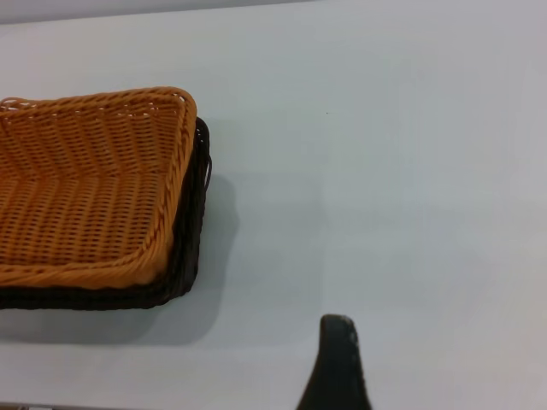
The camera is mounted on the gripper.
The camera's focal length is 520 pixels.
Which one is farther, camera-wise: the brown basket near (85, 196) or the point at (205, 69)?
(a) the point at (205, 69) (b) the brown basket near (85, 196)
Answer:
a
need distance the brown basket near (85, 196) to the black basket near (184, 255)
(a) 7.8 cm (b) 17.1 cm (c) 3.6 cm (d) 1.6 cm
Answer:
b
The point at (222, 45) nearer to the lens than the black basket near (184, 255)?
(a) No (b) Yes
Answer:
a
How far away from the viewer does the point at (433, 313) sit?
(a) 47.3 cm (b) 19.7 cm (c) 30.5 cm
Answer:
a
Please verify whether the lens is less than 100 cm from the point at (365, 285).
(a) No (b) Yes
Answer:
b
